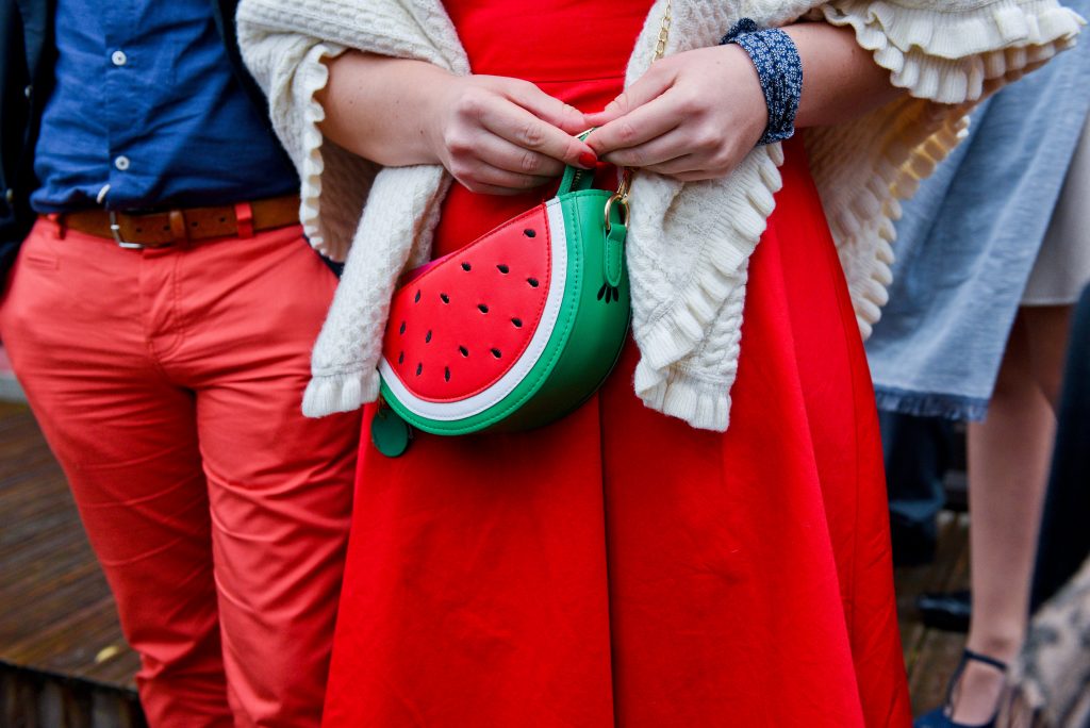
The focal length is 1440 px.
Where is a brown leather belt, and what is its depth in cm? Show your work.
Pixel: (183, 221)
Endpoints: (61, 226), (297, 215)
Size in pixels = sqrt((297 - 61)^2 + (226 - 215)^2) = 236 px
Actual size: about 22.1 cm
Depth = focal length * actual size / size in pixels = 1440 * 22.1 / 236 = 134.8 cm
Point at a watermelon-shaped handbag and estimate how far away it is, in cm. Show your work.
Pixel: (509, 321)
Endpoints: (374, 442), (627, 215)
Size in pixels = sqrt((627 - 374)^2 + (442 - 215)^2) = 340 px
Actual size: about 24.2 cm
Depth = focal length * actual size / size in pixels = 1440 * 24.2 / 340 = 102.5 cm
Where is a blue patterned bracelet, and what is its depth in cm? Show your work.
Pixel: (772, 75)
Endpoints: (750, 18), (790, 136)
Size in pixels = sqrt((790 - 750)^2 + (136 - 18)^2) = 125 px
Actual size: about 8.7 cm
Depth = focal length * actual size / size in pixels = 1440 * 8.7 / 125 = 100.2 cm
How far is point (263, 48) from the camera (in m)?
1.150
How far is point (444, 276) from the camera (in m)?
1.056
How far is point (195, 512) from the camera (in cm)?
147.9
